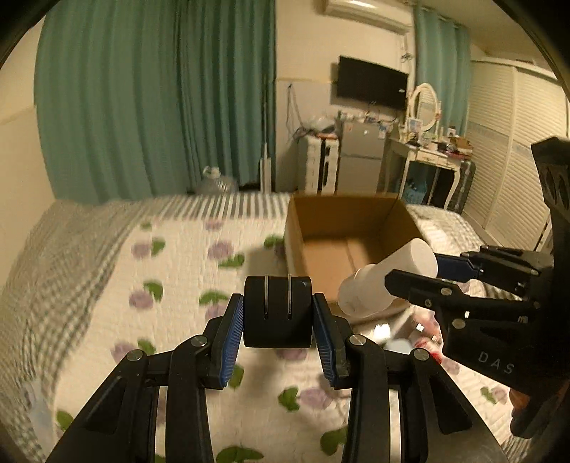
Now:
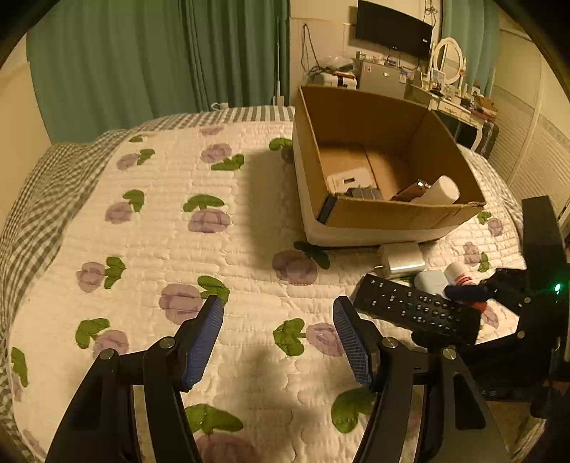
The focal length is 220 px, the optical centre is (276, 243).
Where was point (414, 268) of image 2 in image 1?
[382, 339]
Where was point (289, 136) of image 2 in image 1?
[281, 233]
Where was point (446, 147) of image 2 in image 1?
[412, 234]
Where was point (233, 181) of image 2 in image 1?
[237, 278]
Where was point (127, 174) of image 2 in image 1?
[143, 263]
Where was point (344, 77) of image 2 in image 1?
[327, 139]
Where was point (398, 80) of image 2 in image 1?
[377, 137]
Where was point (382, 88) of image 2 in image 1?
[363, 146]
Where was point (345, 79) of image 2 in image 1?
[327, 141]
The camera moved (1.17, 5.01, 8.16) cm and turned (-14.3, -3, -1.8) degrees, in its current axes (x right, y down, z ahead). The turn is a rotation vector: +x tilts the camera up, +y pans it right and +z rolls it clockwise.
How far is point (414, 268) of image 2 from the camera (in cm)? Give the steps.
Match in image 1: (382, 339)
Lens distortion: too large to triangulate
Depth by eye ≈ 21.7 cm
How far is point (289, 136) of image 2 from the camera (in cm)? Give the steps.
Match in image 1: (281, 233)
Lens distortion: too large to triangulate
Depth by eye ≈ 32.9 cm
